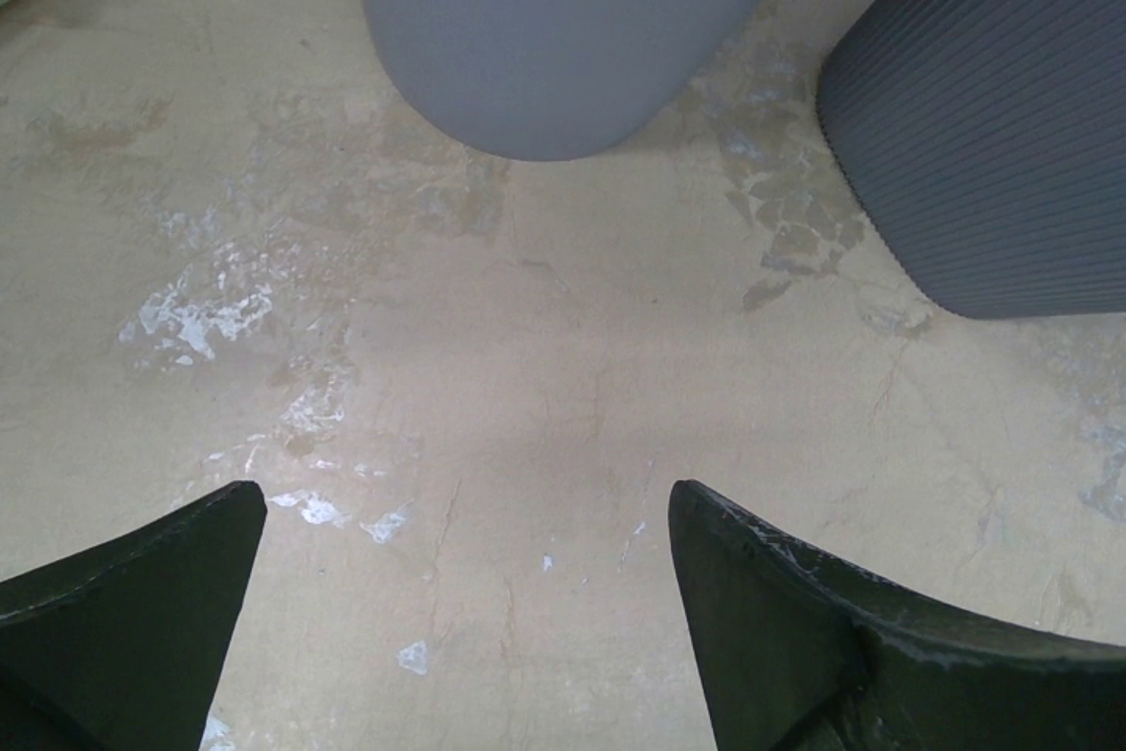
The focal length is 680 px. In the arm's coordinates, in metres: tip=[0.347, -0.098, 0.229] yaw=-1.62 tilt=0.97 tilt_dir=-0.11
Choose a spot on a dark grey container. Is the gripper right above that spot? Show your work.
Dark grey container: pixel (987, 94)
Where the gripper would land: (444, 479)
Gap right in the image ≈ 0.229 m
Gap up in the image ≈ 0.168 m
Image right, in the arm's axes = (cos(yaw), sin(yaw)) = (cos(-1.62), sin(-1.62)) = (-0.049, -0.999)
Image up, in the arm's axes = (-sin(yaw), cos(yaw)) = (0.999, -0.049)
Move = gap right * image right + gap up * image up = 0.229 * (-0.049, -0.999) + 0.168 * (0.999, -0.049) = (0.157, -0.237) m
Goal = tip + move = (0.347, -0.098) + (0.157, -0.237) = (0.504, -0.335) m
Distance to move = sqrt(0.157^2 + (-0.237)^2) = 0.284 m
Lined up (within 0.02 m)? 0.284 >= 0.02, so no
